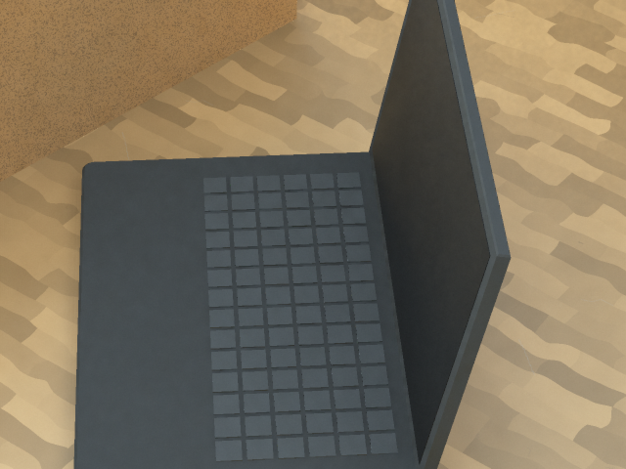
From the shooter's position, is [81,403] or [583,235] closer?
[81,403]

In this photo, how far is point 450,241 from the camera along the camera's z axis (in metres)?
1.097

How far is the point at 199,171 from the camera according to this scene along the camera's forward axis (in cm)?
133.4

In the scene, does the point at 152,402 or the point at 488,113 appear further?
the point at 488,113

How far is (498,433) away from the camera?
117.1 cm

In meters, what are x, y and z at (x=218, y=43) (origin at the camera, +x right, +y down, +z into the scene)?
(-0.073, -0.147, 1.437)

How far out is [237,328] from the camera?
47.98 inches

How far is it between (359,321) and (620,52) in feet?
1.237

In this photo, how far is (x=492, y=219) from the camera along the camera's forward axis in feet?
3.346

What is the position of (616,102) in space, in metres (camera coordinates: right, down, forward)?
(0.230, -0.101, 1.418)

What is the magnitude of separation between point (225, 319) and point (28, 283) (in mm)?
143

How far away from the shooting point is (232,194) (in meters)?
1.314

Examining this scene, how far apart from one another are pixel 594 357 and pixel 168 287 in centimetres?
28.5

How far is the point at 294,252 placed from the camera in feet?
4.172

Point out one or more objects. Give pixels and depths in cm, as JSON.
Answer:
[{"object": "laptop", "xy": [295, 288], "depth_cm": 124.6}]

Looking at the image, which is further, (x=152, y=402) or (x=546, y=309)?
(x=546, y=309)

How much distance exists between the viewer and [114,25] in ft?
4.406

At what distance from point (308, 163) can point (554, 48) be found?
0.816 feet
